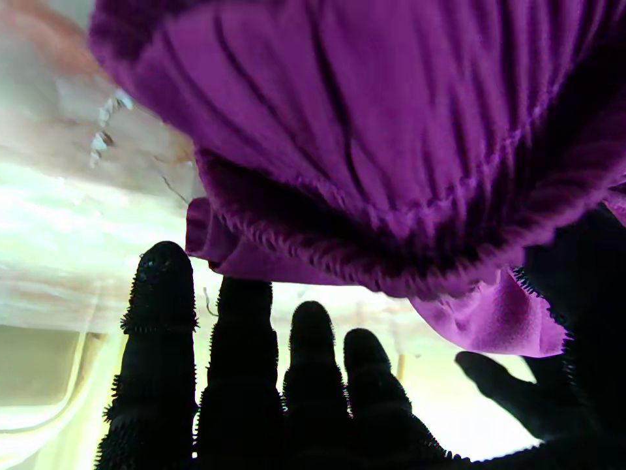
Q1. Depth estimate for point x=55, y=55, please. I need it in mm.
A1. 79 mm

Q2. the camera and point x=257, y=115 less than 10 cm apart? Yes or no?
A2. yes

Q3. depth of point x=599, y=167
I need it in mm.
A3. 65 mm

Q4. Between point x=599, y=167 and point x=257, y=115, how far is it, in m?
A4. 0.065 m

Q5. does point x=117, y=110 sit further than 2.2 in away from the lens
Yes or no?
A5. yes

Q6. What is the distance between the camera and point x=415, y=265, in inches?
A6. 3.5 in

